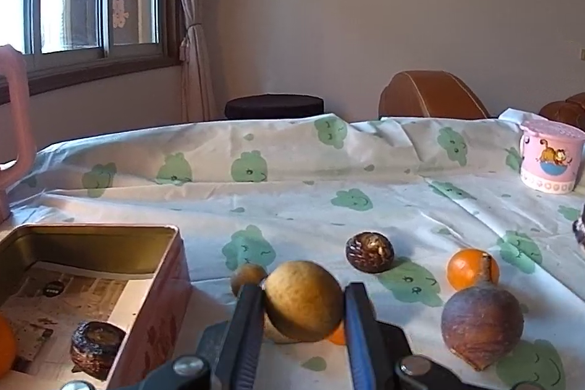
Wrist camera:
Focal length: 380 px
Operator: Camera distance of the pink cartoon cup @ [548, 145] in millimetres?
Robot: About 416 mm.
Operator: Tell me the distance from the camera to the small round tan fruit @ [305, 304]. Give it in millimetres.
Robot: About 108 mm.
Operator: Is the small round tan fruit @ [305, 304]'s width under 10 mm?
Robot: No.
